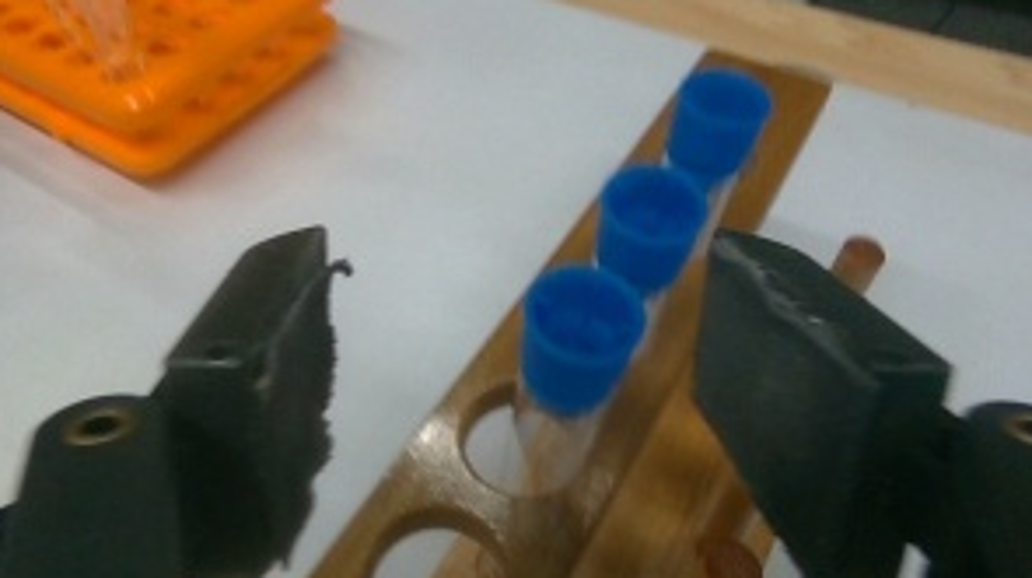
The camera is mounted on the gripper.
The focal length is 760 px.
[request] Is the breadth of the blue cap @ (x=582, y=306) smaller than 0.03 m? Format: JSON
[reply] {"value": true}
